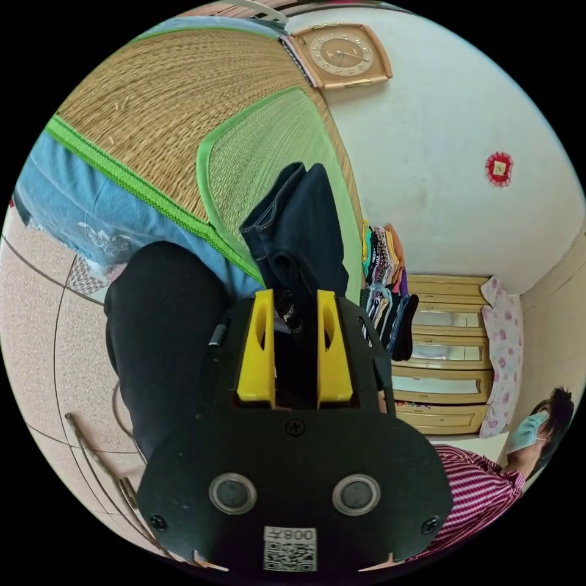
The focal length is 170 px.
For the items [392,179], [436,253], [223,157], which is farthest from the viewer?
[436,253]

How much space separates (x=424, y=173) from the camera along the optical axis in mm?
656

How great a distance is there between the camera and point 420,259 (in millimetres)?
1352

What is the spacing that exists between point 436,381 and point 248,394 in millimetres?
1983

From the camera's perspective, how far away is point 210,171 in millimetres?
140

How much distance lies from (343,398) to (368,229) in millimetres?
1308

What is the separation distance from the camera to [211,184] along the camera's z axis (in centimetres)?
14.7

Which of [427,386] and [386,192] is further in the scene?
[427,386]

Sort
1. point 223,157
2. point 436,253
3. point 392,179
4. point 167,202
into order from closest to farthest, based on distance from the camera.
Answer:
point 167,202, point 223,157, point 392,179, point 436,253

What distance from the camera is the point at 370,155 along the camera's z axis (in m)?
0.693

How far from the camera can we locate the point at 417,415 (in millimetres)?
1199

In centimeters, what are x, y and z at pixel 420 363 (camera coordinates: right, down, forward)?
(124.1, 64.2, 138.1)

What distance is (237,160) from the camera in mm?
178

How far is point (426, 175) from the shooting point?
0.658 metres

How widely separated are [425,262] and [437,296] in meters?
0.379

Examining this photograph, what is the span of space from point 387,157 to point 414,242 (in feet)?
2.544

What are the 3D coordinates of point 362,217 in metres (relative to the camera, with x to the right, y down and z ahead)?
(0.496, -0.610, 1.136)

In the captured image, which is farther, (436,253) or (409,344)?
(436,253)

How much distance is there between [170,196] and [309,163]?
0.421m

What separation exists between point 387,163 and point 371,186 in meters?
0.192

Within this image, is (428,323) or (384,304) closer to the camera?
(384,304)

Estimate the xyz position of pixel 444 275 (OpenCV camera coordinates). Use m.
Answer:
(1.564, -0.248, 1.394)

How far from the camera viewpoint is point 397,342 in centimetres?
89.5
